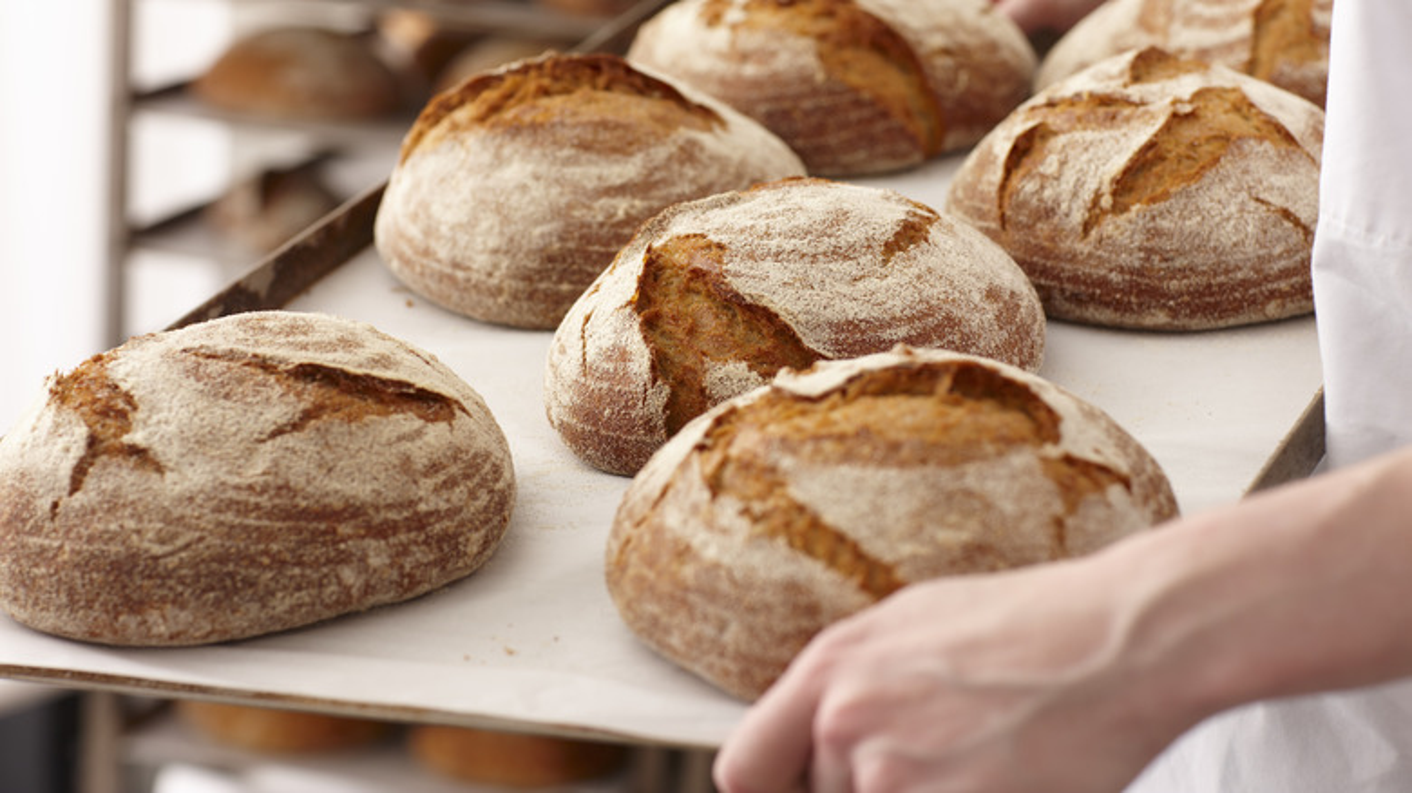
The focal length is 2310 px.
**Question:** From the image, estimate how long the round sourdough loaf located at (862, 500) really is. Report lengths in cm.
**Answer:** End to end, the round sourdough loaf located at (862, 500) spans about 23.0 cm.

